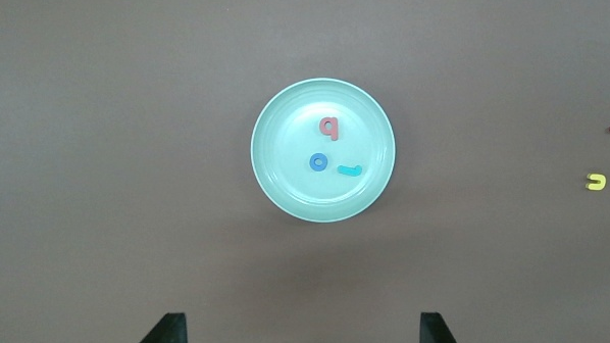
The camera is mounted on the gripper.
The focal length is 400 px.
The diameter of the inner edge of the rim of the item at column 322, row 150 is 19 cm.
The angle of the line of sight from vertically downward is 9°.
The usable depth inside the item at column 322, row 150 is 2 cm.
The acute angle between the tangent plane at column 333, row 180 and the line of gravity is 87°.
